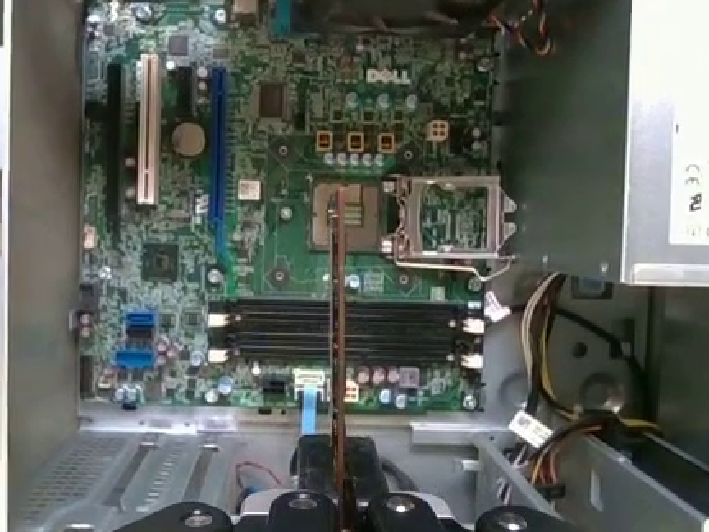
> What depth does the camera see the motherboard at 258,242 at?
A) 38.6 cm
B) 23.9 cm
A) 38.6 cm
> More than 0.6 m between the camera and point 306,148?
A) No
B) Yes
A) No
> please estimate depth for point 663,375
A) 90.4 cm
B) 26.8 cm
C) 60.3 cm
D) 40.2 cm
D) 40.2 cm
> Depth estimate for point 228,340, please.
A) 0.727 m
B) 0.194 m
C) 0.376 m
C) 0.376 m
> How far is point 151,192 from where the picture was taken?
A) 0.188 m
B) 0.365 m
B) 0.365 m
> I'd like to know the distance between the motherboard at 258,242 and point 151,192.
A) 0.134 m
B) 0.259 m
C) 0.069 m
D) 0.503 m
C) 0.069 m
